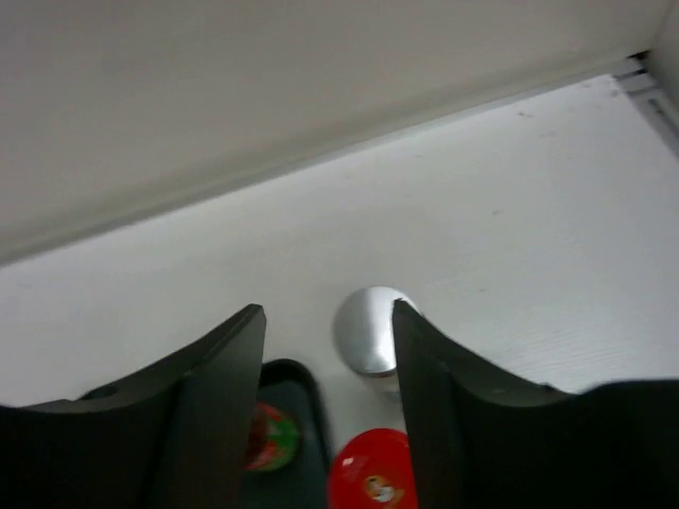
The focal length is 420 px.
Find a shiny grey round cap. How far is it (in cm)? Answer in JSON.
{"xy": [362, 328], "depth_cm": 26.1}
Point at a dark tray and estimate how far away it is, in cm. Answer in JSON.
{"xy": [289, 389], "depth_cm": 40.6}
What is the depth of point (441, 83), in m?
0.486
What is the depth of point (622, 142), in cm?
44.2
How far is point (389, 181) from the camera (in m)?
0.490
